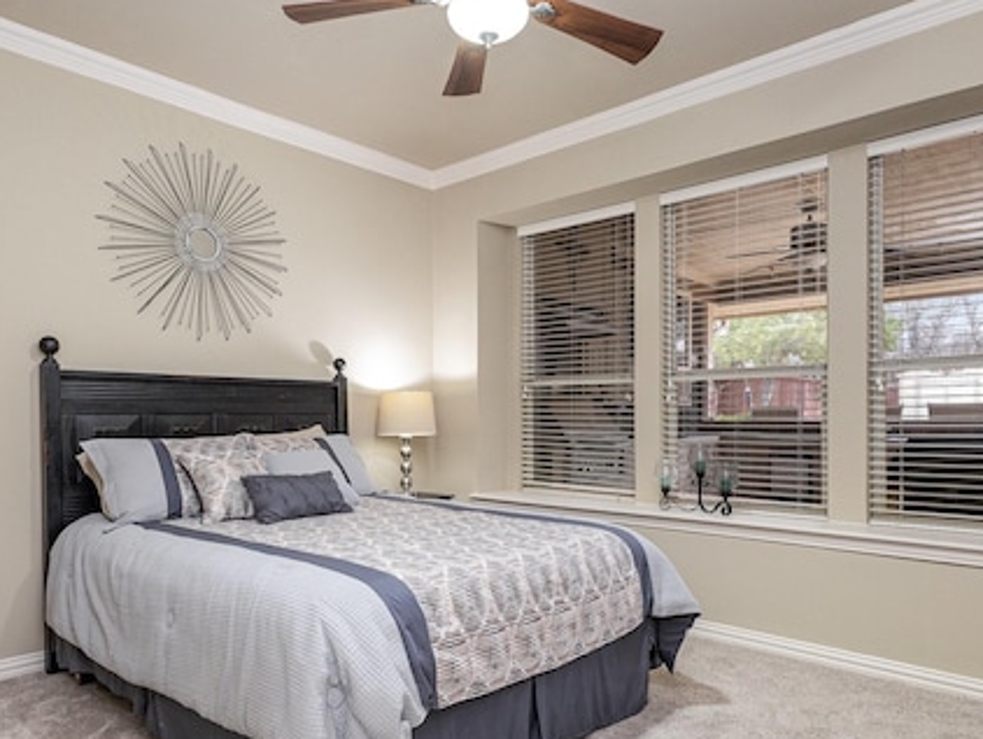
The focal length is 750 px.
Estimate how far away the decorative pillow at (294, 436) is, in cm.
367.2
